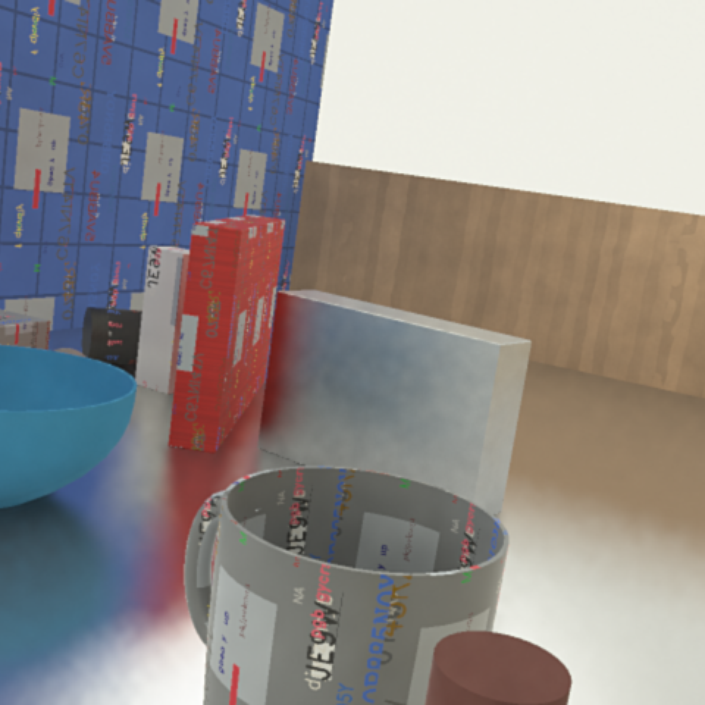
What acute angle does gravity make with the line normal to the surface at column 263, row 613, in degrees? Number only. 89
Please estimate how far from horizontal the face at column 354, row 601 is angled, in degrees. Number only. 90
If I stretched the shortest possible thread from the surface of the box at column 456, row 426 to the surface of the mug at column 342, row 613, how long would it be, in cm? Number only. 21.3
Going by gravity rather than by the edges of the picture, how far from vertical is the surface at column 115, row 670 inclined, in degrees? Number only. 90
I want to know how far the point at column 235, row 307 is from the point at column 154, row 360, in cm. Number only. 17.7
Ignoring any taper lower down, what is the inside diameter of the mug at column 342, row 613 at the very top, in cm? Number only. 9.1
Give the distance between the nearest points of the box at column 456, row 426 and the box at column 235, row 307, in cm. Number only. 2.5
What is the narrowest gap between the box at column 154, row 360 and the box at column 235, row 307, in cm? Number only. 2.1
